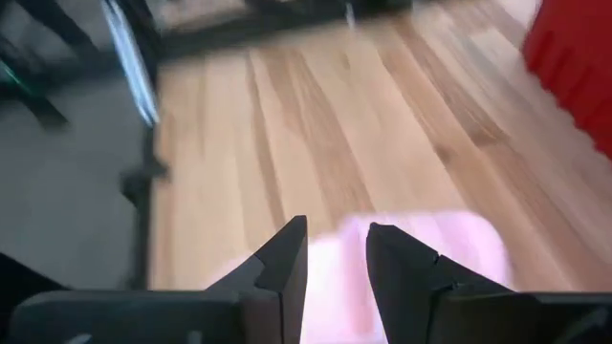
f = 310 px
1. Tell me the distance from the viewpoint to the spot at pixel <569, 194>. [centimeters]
29.7 cm
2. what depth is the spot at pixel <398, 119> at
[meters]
0.374 m
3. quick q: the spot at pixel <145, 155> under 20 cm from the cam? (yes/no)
no
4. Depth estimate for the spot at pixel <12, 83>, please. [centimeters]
46.7 cm
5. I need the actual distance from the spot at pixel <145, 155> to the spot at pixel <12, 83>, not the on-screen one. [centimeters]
28.0 cm
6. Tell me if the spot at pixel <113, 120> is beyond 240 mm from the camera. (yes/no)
yes
